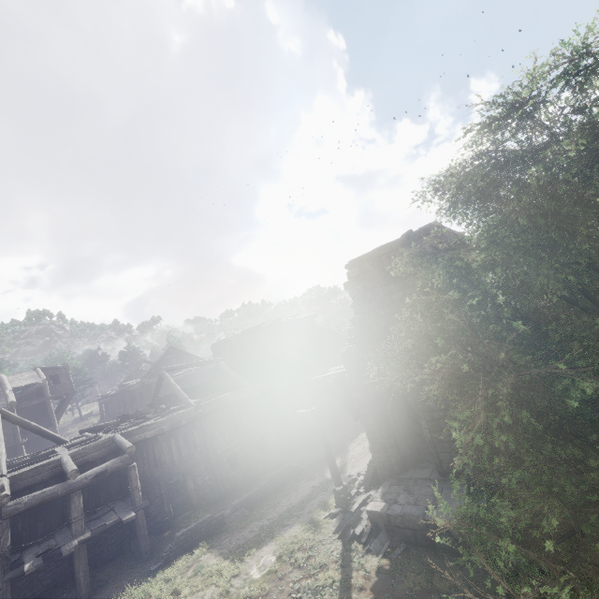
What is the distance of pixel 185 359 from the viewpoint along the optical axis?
39094 mm

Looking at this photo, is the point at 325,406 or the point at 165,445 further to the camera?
the point at 325,406

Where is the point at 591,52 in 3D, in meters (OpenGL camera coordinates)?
(3.08, 2.59, -3.15)

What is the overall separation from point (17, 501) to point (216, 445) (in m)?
9.79

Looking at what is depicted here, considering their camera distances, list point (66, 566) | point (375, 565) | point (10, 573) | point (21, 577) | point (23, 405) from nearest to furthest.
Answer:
point (375, 565)
point (10, 573)
point (21, 577)
point (66, 566)
point (23, 405)

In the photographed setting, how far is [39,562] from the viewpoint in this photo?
36.5 ft

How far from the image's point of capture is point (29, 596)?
12.6 m

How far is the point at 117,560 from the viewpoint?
14.2 metres

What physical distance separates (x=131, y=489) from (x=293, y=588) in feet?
29.4

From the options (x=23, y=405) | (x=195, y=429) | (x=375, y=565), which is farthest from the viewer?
(x=23, y=405)

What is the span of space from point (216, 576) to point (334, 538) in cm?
467

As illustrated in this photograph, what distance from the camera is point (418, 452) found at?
14164mm

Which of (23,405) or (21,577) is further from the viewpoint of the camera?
(23,405)

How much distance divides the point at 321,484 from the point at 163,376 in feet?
45.6

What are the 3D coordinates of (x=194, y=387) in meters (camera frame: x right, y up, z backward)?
(-9.59, -7.97, -27.27)

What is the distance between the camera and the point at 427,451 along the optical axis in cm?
1464

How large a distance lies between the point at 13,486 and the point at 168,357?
24608 mm

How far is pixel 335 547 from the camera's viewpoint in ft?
37.6

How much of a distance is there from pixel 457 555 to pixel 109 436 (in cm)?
1704

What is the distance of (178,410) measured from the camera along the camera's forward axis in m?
21.2

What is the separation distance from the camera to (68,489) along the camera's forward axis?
1284 cm

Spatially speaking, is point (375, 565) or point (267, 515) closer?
point (375, 565)

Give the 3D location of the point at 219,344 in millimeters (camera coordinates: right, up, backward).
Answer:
(-8249, -4679, -30875)
